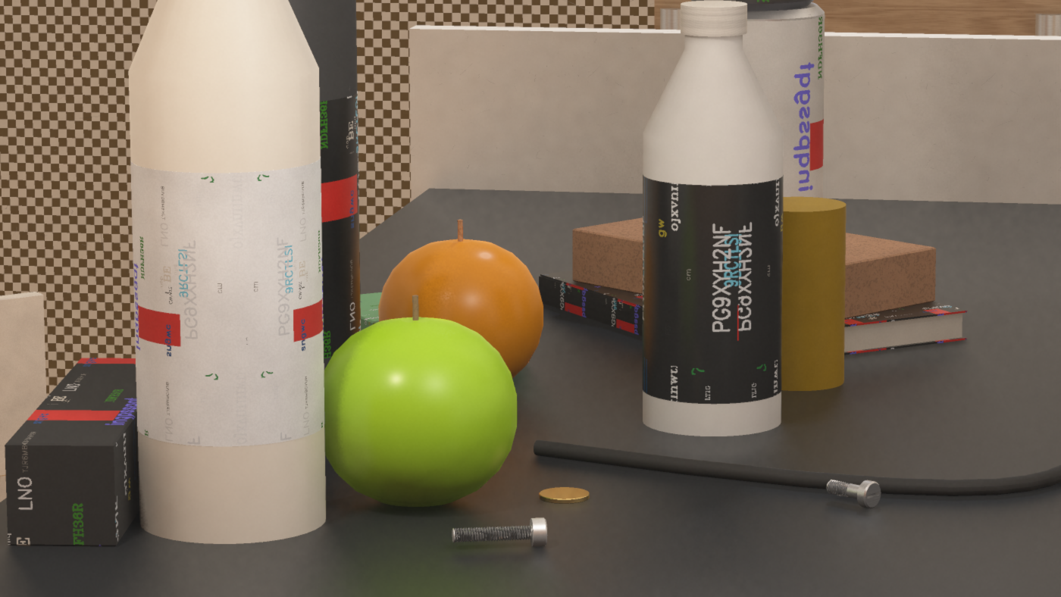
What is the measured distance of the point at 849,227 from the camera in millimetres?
2174

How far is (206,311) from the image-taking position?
56.13 inches

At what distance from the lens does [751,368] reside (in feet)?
5.333

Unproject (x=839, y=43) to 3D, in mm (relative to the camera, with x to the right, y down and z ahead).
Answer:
(194, -160, 2263)

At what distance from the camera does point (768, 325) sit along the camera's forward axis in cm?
162.8

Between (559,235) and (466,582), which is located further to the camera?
(559,235)

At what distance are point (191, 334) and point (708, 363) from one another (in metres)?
0.288

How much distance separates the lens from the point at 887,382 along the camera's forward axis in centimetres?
173.9

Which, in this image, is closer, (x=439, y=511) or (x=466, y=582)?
(x=466, y=582)

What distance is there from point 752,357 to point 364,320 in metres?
0.226

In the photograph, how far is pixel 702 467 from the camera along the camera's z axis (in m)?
1.548

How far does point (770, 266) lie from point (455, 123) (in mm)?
718

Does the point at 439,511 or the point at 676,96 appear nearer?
the point at 439,511

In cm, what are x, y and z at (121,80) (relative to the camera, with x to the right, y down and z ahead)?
(-47.0, -25.1, 415.4)

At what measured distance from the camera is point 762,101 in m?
1.619

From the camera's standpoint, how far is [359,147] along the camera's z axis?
411.9cm

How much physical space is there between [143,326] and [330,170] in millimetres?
175

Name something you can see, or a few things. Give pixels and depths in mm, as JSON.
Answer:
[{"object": "box", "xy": [76, 461], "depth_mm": 1433}, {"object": "bolt", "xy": [860, 492], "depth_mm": 1491}]
